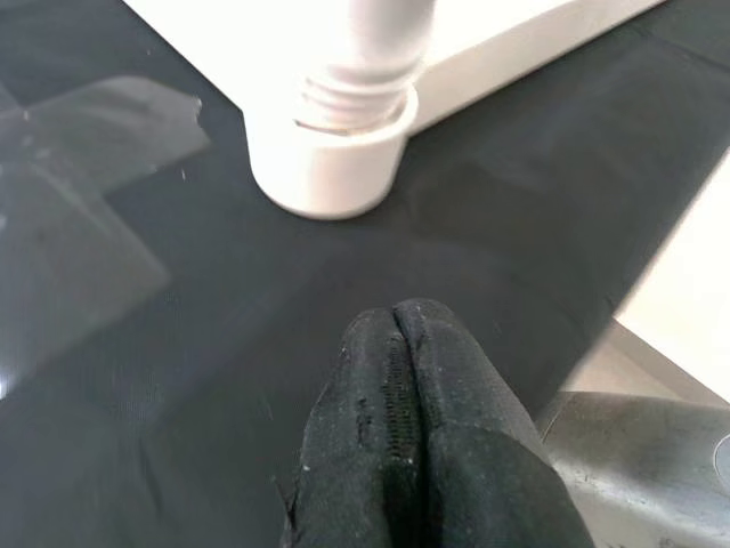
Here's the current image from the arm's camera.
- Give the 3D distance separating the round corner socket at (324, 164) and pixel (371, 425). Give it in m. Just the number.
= 0.124
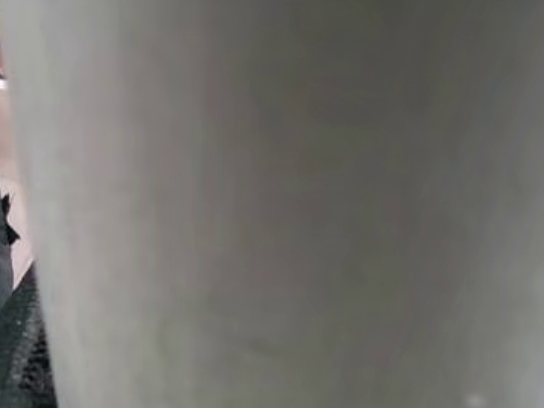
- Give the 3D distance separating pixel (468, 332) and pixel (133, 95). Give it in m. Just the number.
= 0.035
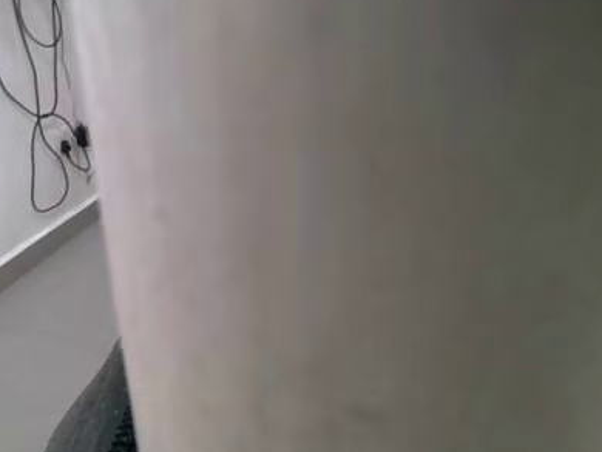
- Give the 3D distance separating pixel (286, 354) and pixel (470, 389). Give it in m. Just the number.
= 0.015
